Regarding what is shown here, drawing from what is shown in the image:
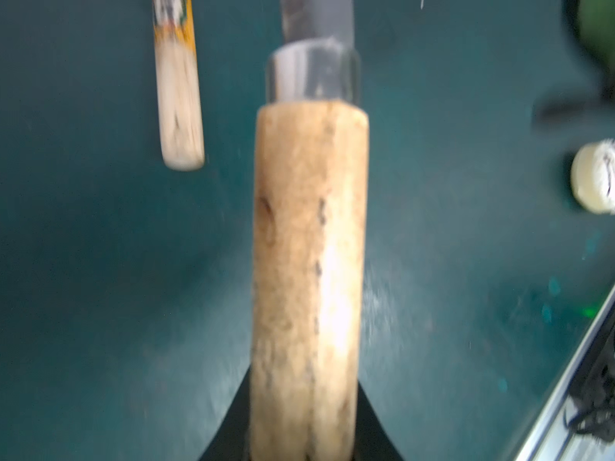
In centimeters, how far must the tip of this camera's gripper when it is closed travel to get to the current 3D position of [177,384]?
9.9

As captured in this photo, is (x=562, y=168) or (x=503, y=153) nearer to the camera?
(x=503, y=153)

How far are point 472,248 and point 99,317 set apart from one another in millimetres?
281

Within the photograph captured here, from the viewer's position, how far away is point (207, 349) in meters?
0.158

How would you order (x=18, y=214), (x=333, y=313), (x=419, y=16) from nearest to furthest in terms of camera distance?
(x=333, y=313) < (x=18, y=214) < (x=419, y=16)

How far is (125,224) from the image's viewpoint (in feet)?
0.475

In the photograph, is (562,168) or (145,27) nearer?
(145,27)

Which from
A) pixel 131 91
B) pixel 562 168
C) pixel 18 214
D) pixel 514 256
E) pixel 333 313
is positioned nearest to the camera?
pixel 333 313

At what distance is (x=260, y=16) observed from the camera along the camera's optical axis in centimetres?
18.1

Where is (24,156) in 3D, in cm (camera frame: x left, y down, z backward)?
(14.9, -3.6, -13.0)

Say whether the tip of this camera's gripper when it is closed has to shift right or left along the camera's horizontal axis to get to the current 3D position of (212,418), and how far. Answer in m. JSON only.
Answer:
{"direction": "left", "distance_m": 0.055}

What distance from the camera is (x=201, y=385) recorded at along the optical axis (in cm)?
15.5

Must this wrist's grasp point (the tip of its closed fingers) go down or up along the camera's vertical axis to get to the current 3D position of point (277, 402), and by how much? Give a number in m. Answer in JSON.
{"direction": "up", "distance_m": 0.016}

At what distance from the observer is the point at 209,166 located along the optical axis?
0.163 metres

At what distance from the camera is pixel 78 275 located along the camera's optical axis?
0.447 ft

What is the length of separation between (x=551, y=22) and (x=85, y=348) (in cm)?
51.6

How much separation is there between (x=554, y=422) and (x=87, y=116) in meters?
0.445

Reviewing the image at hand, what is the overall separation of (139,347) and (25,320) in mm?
55

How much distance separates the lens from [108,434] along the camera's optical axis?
0.138m

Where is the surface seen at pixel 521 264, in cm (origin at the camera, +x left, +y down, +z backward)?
(-20.7, 3.0, -25.7)

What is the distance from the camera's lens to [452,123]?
0.238 meters

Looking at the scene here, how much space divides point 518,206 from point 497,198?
29 millimetres

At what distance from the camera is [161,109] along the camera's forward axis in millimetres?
135

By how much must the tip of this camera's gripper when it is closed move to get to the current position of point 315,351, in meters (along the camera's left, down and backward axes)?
(-0.005, -0.026, 0.046)

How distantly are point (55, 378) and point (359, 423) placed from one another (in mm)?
162

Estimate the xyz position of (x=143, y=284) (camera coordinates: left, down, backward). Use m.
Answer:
(0.095, 0.029, -0.147)

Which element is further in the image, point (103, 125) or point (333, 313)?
point (103, 125)
